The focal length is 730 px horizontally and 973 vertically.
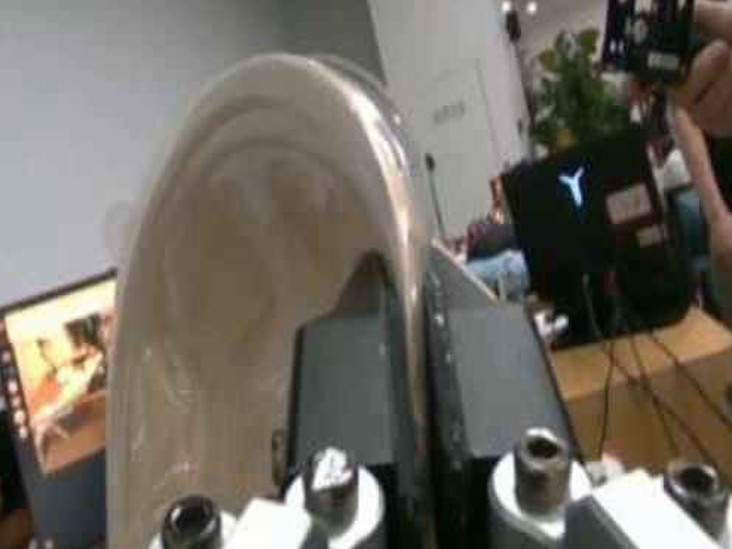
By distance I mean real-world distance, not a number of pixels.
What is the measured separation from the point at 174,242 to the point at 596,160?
1635 millimetres

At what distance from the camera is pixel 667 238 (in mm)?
1662

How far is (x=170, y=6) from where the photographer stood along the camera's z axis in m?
4.825

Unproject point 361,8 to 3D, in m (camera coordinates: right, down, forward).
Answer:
(-0.042, -1.773, 6.363)

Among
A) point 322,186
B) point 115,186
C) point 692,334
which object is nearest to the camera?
point 322,186

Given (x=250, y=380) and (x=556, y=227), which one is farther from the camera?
(x=556, y=227)

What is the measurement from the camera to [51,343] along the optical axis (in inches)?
51.21

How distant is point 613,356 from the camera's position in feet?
5.279

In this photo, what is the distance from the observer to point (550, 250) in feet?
5.758

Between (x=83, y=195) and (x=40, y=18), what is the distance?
0.723 m

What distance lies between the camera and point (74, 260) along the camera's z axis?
3.519m

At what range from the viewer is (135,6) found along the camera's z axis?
4458 millimetres

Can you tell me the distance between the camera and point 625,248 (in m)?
1.686

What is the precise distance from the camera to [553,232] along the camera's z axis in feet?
5.739

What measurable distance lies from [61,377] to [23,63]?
2.604 metres

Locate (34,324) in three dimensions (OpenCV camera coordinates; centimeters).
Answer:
(-60.1, 6.8, 129.0)

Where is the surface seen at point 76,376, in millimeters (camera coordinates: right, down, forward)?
(-536, 141, 1322)

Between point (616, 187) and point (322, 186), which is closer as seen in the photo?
point (322, 186)

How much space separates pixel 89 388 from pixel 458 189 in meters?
4.755

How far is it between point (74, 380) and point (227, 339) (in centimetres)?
124.7

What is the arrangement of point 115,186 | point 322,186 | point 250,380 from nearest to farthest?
1. point 322,186
2. point 250,380
3. point 115,186

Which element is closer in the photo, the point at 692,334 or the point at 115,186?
the point at 692,334

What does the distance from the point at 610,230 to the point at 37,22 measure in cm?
310.2
